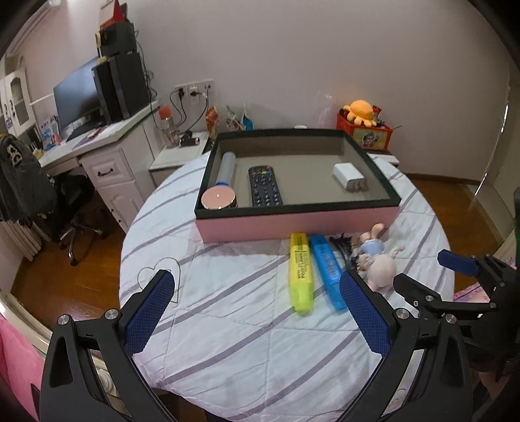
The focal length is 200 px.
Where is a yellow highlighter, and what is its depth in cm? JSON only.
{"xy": [301, 273], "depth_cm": 21.3}
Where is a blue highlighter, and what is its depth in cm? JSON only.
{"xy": [327, 271], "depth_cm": 21.1}
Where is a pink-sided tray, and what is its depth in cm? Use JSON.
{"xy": [292, 224], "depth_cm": 24.4}
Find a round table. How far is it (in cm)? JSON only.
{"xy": [227, 341], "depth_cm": 17.1}
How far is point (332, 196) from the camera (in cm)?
31.0
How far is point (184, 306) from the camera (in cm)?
19.8
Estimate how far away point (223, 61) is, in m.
0.888
